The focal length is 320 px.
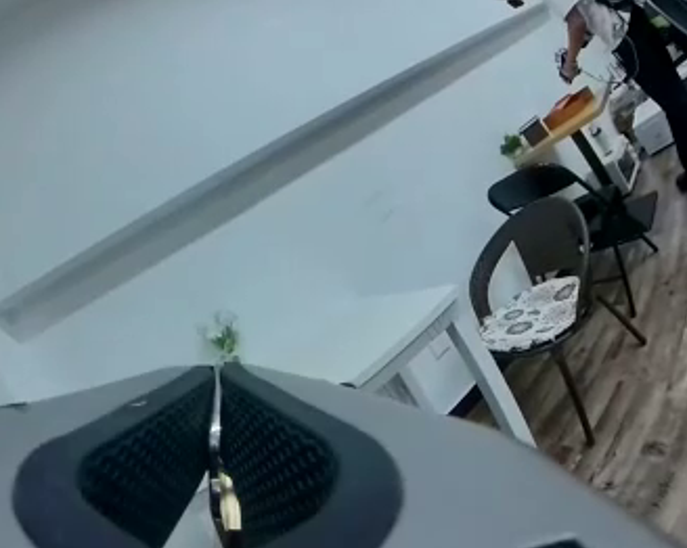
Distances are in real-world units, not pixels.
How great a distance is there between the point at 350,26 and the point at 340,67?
37.5cm

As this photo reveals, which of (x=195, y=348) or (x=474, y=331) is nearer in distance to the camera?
(x=474, y=331)

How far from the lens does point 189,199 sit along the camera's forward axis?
45.69 inches

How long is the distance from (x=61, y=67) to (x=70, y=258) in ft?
3.317

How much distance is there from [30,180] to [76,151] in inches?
9.46

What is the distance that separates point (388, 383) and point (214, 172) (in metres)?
1.129

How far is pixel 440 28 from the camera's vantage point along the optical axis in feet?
5.756

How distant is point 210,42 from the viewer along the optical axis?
1.181m

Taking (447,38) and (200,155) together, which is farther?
(447,38)

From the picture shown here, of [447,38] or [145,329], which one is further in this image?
[447,38]

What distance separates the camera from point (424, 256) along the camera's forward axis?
1.570 m

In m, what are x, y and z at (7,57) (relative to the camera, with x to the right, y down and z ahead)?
(-1.666, -1.103, 0.748)

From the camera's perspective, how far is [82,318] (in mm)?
989

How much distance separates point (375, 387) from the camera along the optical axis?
2.581 feet

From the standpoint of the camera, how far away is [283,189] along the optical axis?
4.497 feet

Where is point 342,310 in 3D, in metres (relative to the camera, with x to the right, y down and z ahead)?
(-0.002, 0.154, 1.384)

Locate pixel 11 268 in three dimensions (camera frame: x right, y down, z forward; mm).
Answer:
(-1207, 47, 758)

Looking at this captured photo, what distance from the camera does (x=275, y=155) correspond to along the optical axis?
4.524 ft

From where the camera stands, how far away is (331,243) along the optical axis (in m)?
1.413

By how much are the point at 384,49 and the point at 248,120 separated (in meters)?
0.938

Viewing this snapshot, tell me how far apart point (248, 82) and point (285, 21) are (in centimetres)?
51.7

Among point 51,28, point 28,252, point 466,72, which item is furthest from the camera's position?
point 466,72

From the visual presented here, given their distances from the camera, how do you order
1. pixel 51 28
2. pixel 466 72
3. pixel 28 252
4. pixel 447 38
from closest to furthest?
pixel 28 252 < pixel 51 28 < pixel 447 38 < pixel 466 72
